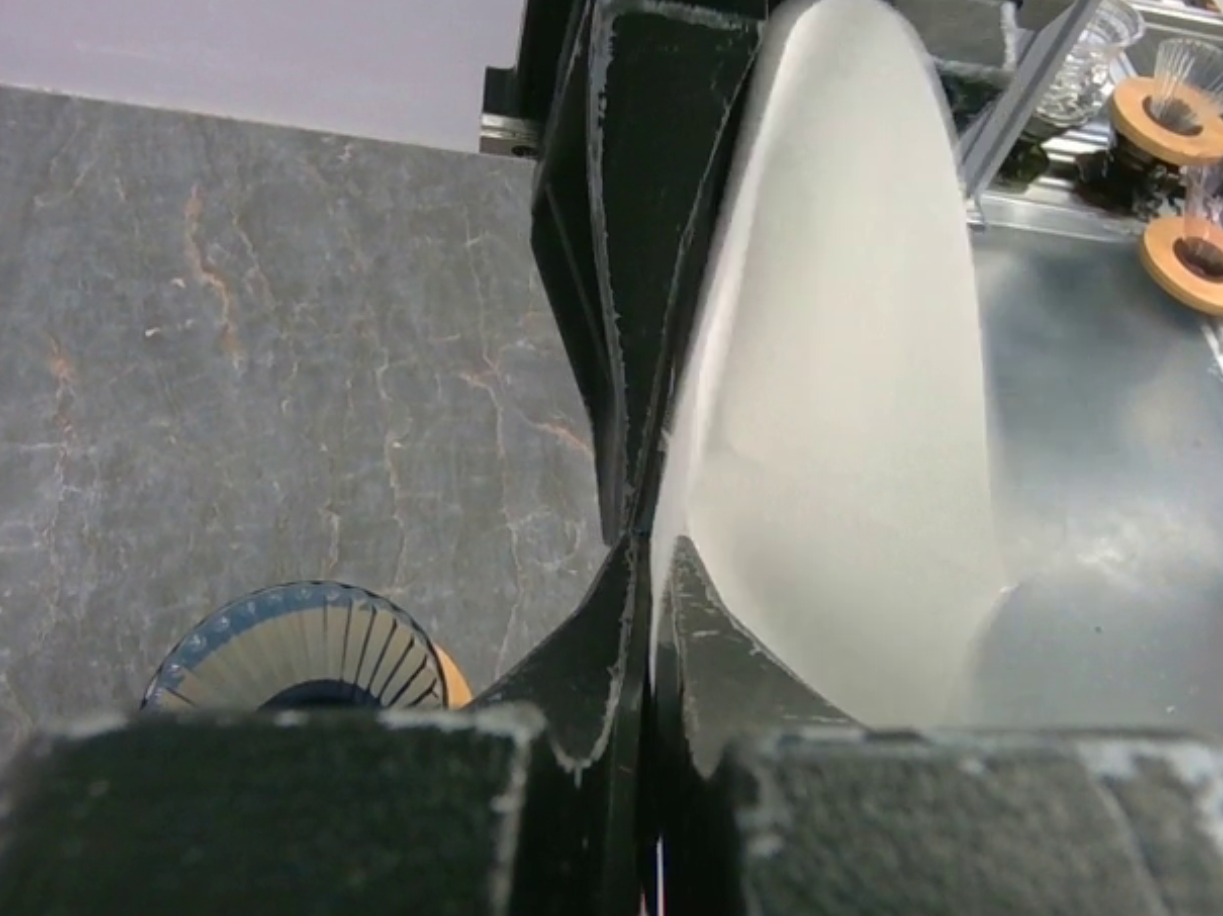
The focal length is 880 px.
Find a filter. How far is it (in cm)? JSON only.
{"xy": [308, 644], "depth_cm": 33.4}
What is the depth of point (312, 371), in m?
0.59
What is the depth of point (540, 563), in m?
0.55
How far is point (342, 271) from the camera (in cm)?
64.9
